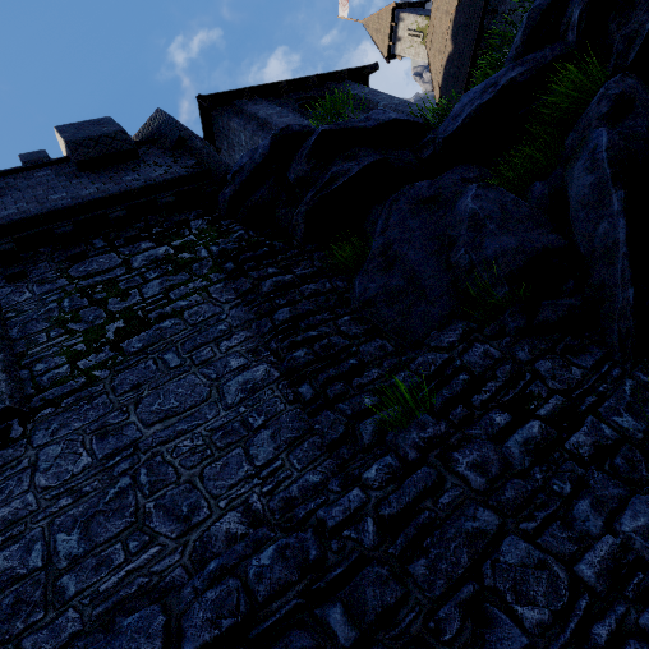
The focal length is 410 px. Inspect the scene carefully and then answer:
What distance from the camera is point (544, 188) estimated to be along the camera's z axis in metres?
6.34

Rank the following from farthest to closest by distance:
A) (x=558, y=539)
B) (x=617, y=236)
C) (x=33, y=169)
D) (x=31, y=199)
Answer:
(x=33, y=169), (x=31, y=199), (x=617, y=236), (x=558, y=539)

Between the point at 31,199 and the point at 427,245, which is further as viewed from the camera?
the point at 31,199

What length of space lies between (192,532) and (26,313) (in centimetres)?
461

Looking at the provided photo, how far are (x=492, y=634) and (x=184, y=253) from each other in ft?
22.7

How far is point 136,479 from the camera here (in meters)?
4.51

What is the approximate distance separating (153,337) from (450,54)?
819 inches

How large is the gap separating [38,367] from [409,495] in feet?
16.8

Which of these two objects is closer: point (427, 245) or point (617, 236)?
point (617, 236)

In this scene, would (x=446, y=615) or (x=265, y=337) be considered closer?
(x=446, y=615)

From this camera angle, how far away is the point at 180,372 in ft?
18.3

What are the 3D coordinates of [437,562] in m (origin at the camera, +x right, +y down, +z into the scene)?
(0.98, 2.08, 3.64)

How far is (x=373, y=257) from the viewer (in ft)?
21.9

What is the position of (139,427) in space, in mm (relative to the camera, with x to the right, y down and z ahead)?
(-2255, 1250, 4969)

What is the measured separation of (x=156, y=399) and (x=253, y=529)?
2.13 m

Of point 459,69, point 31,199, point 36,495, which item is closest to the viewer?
point 36,495

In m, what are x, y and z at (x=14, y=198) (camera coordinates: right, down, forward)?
(-6.31, -2.57, 8.12)

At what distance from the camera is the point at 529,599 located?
339 centimetres

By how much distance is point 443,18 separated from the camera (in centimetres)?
2466

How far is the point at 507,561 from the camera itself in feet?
11.7

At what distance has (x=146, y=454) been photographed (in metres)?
4.72

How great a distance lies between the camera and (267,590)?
345 cm

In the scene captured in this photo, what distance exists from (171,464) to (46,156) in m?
24.0
